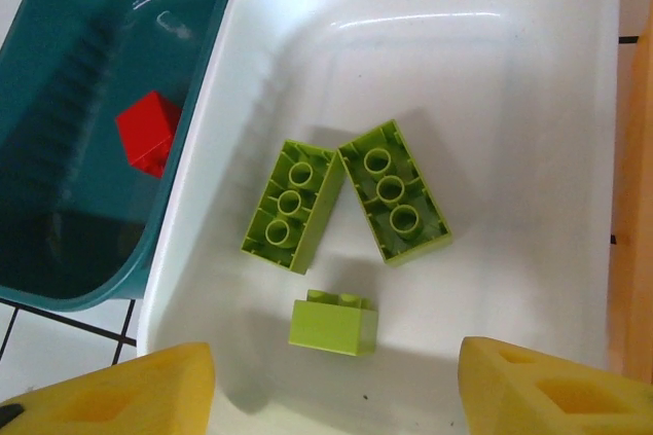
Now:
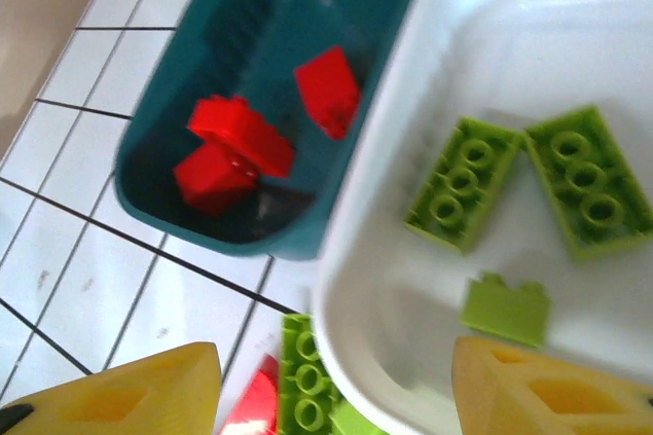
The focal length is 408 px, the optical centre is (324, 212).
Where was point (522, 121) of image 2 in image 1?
[346, 137]
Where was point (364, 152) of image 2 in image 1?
[179, 191]
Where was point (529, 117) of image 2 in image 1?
[353, 132]
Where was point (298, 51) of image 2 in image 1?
[143, 79]
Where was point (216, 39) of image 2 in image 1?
[48, 74]
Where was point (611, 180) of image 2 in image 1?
[413, 190]
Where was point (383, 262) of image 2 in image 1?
[228, 290]
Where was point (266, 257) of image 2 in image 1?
[126, 300]
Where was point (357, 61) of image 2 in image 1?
hidden
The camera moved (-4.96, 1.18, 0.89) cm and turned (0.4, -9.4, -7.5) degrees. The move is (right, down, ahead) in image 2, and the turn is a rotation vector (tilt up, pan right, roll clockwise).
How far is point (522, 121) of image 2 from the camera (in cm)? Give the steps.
Same point in image 1: (346, 137)
Lens distortion: small
Without the rotation = (346, 137) rotated by (-0.4, 9.4, 7.5) degrees = (424, 146)
Shift in x = 424 - 522 = -98 px
Pixels from centre = 424 - 324 = 100 px
Depth = (focal length * move right - pixels from centre * move ahead) / shift = (408 * (-4.96) - 100 * 0.89) / (-98) = (-2023.68 - 89) / (-98) = -2112.68 / (-98) = 21.6 cm
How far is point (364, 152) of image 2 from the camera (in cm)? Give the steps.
Same point in image 1: (179, 191)
Lens distortion: small
Without the rotation = (179, 191) rotated by (-0.4, 9.4, 7.5) degrees = (254, 181)
Shift in x = 254 - 364 = -110 px
Pixels from centre = 254 - 324 = -70 px
Depth = (focal length * move right - pixels from centre * move ahead) / shift = (408 * (-4.96) - (-70) * 0.89) / (-110) = (-2023.68 - (-62.3)) / (-110) = -1961.38 / (-110) = 17.8 cm
